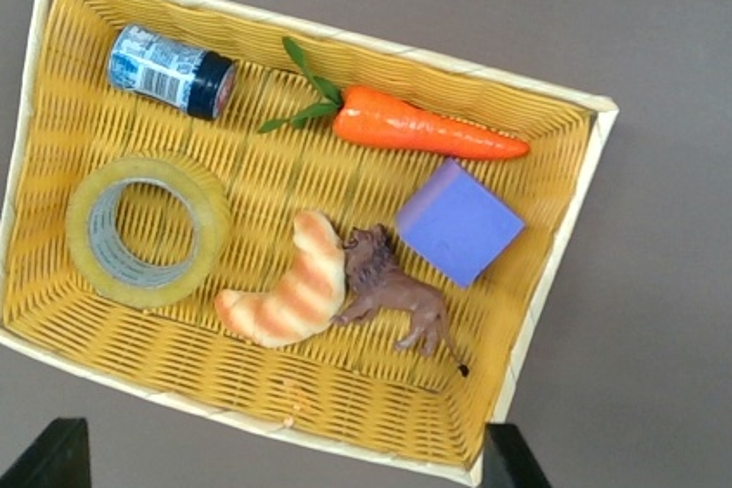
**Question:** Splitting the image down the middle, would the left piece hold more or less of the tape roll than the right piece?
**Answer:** more

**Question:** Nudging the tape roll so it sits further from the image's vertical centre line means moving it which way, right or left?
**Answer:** left

